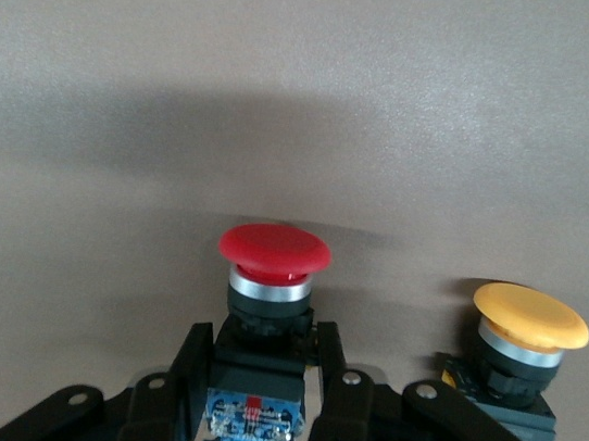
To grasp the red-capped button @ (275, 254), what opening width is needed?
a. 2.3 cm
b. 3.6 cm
b.
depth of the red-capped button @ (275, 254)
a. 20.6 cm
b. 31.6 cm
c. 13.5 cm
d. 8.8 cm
c.
